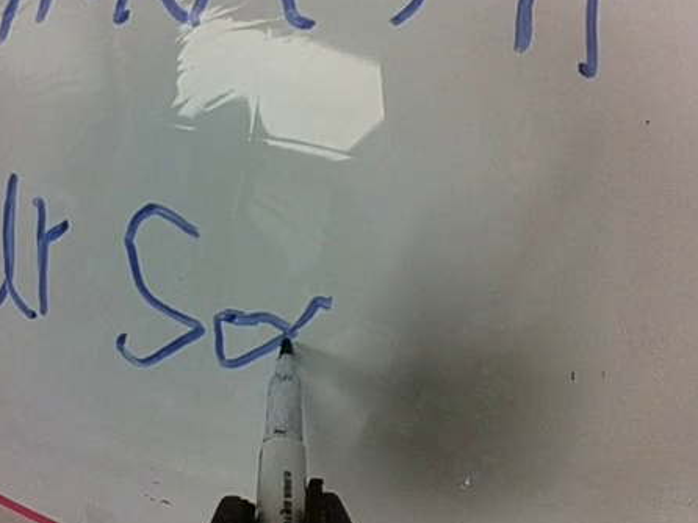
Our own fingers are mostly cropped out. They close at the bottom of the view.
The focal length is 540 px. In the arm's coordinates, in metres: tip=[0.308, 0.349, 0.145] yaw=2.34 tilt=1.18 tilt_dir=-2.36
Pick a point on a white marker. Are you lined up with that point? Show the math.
White marker: pixel (282, 434)
Spot straight below the gripper: (287, 517)
Offset right in the image ≈ -0.002 m
Offset up in the image ≈ 0.020 m
Image right, in the arm's axes = (cos(yaw), sin(yaw)) = (cos(2.34), sin(2.34)) = (-0.696, 0.718)
Image up, in the arm's axes = (-sin(yaw), cos(yaw)) = (-0.718, -0.696)
Move = offset right × image right + offset up × image up = -0.002 × (-0.696, 0.718) + 0.020 × (-0.718, -0.696) = (-0.013, -0.015) m
Target = tip + move = (0.308, 0.349) + (-0.013, -0.015) = (0.295, 0.334) m
Distance to move = √((-0.013)² + (-0.015)²) = 0.01985 m
Lined up (within 0.02 m)? 0.01985 < 0.02, so yes
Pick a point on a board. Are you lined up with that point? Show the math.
Board: pixel (492, 262)
Spot straight below the gripper: (287, 517)
Offset right in the image ≈ 0.049 m
Offset up in the image ≈ 0.052 m
Image right, in the arm's axes = (cos(yaw), sin(yaw)) = (cos(2.34), sin(2.34)) = (-0.696, 0.718)
Image up, in the arm's axes = (-sin(yaw), cos(yaw)) = (-0.718, -0.696)
Move = offset right × image right + offset up × image up = 0.049 × (-0.696, 0.718) + 0.052 × (-0.718, -0.696) = (-0.071, -0.001) m
Target = tip + move = (0.308, 0.349) + (-0.071, -0.001) = (0.237, 0.348) m
Distance to move = √((-0.071)² + (-0.001)²) = 0.071 m
Lined up (within 0.02 m)? 0.071 ≥ 0.02, so no
